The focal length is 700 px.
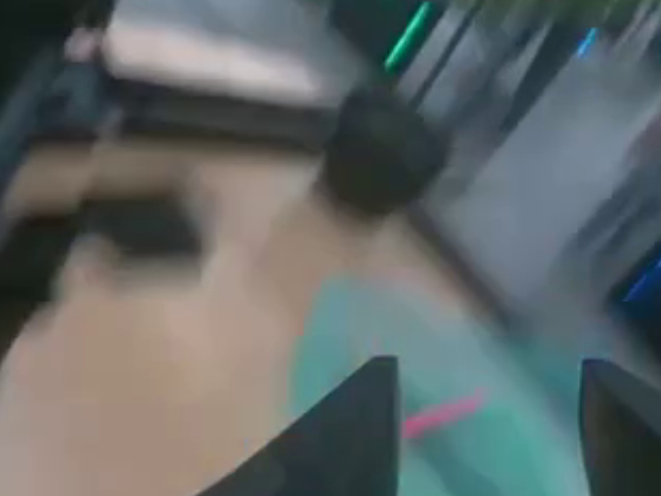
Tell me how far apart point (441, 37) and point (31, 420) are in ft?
11.813

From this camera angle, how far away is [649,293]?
3.081 metres

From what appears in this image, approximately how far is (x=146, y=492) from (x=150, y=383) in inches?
2.76

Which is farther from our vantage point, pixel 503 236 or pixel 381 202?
pixel 503 236

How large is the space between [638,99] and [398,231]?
10.616ft

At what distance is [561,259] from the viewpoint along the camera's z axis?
128.48 inches

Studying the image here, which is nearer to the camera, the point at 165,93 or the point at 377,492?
the point at 377,492

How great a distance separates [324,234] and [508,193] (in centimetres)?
303.5

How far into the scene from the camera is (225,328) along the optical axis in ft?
1.579

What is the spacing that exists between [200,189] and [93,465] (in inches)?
10.45

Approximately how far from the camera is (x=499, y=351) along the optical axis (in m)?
0.623

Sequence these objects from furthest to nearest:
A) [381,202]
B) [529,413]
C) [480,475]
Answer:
[381,202] → [529,413] → [480,475]

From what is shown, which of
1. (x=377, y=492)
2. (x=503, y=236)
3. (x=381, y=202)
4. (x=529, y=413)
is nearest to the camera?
(x=377, y=492)

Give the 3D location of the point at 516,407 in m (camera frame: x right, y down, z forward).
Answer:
(0.157, 0.135, 0.574)

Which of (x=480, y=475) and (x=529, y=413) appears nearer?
(x=480, y=475)

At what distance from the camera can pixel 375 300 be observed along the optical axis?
1.938 ft

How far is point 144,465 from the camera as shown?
0.379 metres

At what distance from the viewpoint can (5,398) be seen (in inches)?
14.66

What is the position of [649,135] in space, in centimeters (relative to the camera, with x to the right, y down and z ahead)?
(159.7, -56.9, 335.6)

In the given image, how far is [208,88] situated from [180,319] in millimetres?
286

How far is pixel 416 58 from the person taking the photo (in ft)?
12.363

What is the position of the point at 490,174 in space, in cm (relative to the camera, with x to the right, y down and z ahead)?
(83.4, -38.3, 358.2)

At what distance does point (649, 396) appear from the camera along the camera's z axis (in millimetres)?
82
